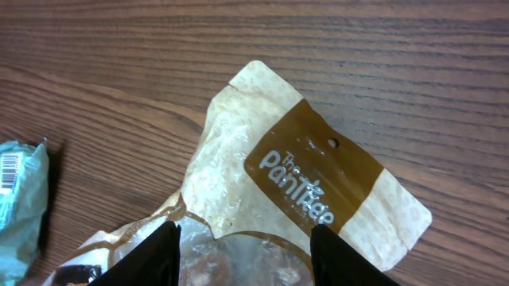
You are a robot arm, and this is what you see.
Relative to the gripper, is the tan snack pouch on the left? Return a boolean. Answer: false
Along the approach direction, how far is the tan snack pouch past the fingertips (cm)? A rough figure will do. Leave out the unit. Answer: 5
